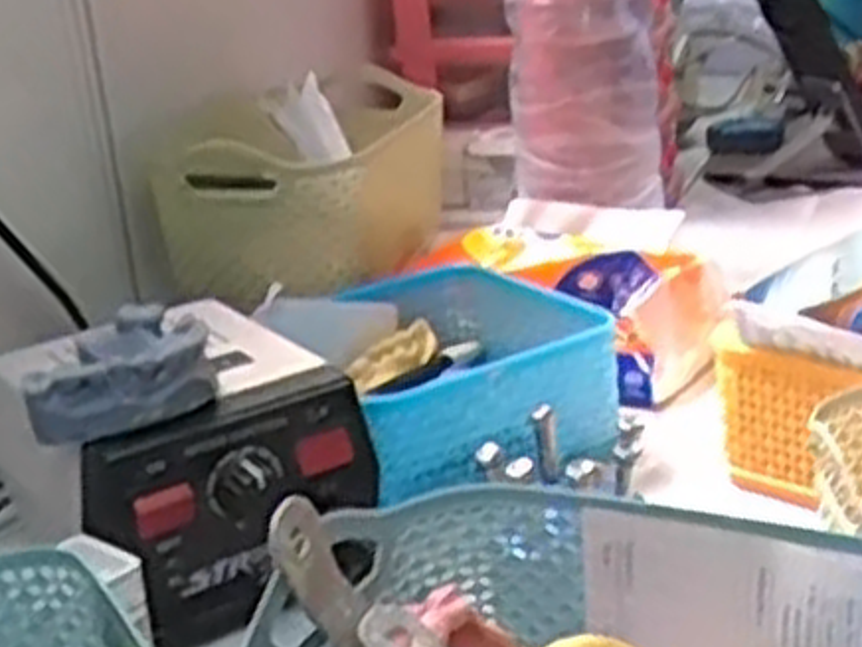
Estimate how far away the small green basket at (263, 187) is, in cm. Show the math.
Edges: (148, 183), (444, 183)
Real size: about 15.7 cm
Size in the image = 444 - 148 = 296 px
Focal length: about 1420 px
Depth = focal length * real size / size in the image = 1420 * 15.7 / 296 = 75.3 cm
